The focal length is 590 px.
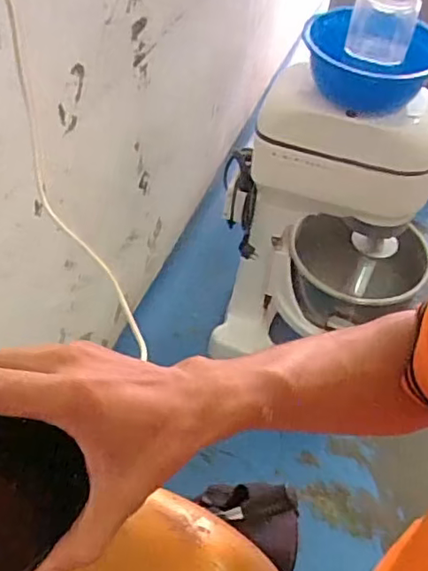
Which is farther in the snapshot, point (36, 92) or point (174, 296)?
point (174, 296)

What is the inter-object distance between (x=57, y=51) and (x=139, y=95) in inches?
17.88

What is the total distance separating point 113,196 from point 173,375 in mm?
1220

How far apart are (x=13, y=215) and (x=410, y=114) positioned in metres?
0.854

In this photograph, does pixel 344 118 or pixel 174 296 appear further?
pixel 174 296

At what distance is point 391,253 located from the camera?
1661 mm

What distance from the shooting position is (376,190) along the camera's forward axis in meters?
1.363

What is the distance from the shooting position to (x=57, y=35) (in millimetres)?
1021

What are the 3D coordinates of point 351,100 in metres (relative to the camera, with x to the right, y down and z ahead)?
(0.284, -0.381, 1.238)

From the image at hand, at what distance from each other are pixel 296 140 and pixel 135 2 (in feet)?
1.419

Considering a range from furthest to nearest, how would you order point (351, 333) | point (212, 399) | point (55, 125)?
1. point (55, 125)
2. point (351, 333)
3. point (212, 399)

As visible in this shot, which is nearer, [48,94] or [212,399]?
[212,399]

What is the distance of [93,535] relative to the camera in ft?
0.913

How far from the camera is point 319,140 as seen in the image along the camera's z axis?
130.1cm

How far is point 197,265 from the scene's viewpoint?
2.054m

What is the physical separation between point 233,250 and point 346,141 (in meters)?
0.790

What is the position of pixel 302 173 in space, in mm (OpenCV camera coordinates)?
(201, -251, 1345)

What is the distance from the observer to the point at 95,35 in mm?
1157

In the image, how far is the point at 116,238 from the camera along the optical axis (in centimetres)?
156.8

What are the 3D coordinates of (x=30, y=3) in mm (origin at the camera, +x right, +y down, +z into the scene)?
(-276, -423, 933)

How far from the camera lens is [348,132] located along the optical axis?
4.211 feet

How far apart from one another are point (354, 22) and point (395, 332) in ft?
3.312

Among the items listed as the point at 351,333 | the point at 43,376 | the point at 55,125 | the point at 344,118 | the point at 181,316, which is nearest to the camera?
the point at 43,376
